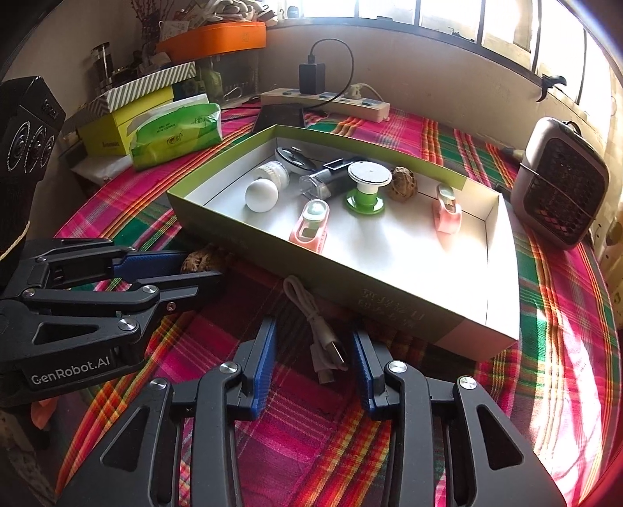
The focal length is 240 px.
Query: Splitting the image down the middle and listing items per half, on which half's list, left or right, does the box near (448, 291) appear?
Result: Right.
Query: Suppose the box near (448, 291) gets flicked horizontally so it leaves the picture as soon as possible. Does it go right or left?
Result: Right.
